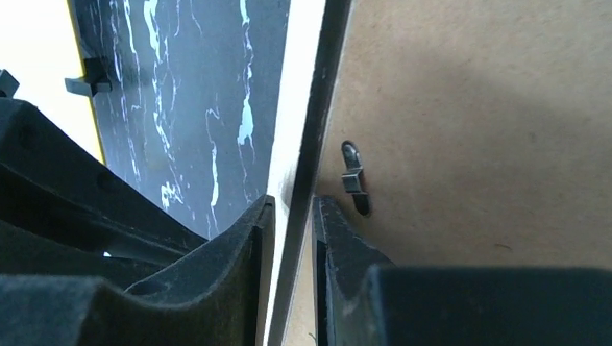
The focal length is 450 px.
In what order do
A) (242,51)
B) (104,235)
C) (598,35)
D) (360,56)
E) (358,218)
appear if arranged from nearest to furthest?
1. (598,35)
2. (360,56)
3. (358,218)
4. (104,235)
5. (242,51)

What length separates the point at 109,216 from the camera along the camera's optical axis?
6.42 inches

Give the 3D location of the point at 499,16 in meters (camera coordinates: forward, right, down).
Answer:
(0.085, 0.038, -0.031)

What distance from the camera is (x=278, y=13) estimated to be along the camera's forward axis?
0.16 m

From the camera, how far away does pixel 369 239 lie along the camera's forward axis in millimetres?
139

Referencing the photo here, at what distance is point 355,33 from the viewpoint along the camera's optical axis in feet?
0.39

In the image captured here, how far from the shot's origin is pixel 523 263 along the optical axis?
0.10 m

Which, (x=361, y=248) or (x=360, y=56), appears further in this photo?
(x=360, y=56)

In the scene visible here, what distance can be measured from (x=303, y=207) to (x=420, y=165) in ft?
0.20

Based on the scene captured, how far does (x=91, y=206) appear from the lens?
158 millimetres

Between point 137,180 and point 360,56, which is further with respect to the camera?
point 137,180

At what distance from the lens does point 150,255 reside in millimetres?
181

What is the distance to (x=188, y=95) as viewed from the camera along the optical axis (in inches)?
10.52

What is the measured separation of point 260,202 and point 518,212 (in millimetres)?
71

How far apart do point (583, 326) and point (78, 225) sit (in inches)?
6.64

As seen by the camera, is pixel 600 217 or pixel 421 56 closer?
pixel 600 217

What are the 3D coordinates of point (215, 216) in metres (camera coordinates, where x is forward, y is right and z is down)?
(0.287, -0.057, 0.027)

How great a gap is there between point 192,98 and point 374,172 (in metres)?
0.16

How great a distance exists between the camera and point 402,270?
0.03m

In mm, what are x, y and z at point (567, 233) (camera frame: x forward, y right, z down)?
(88, 51, 12)

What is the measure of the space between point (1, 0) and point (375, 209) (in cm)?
40.4

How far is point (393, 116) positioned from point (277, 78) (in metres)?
0.07

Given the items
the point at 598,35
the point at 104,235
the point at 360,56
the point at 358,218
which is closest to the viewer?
the point at 598,35
